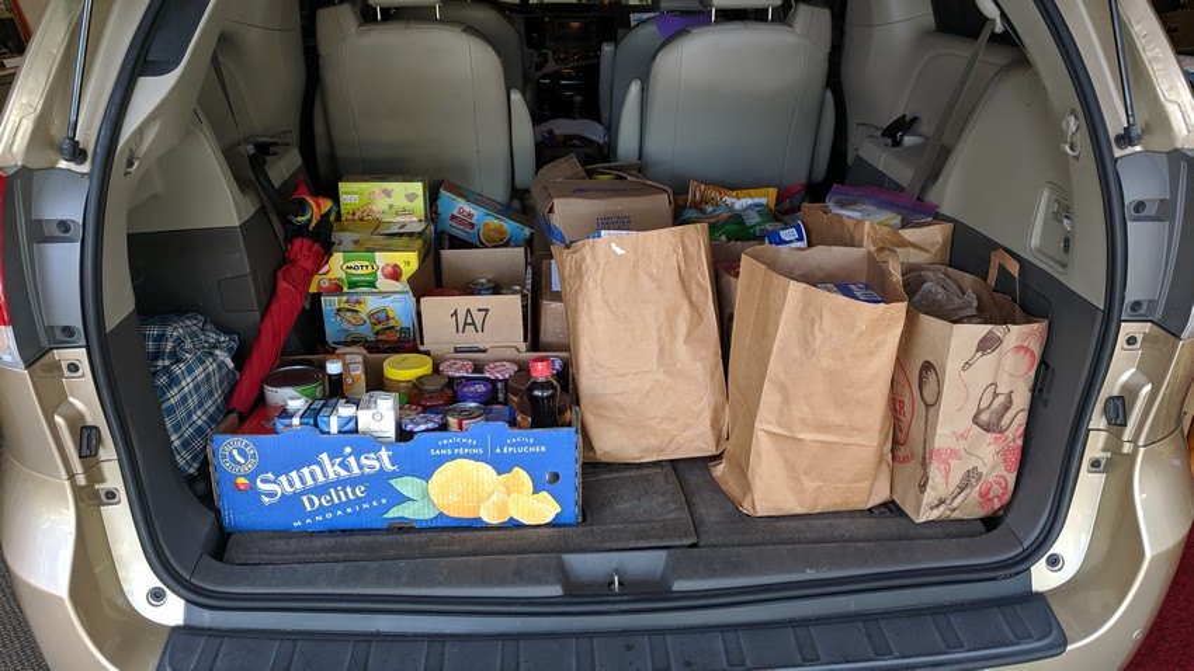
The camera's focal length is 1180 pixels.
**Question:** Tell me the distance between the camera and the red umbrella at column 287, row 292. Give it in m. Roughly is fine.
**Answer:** Approximately 2.1 metres

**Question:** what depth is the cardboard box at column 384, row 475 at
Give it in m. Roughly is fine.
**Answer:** Approximately 1.8 metres

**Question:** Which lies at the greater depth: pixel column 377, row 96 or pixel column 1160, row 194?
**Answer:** Pixel column 377, row 96

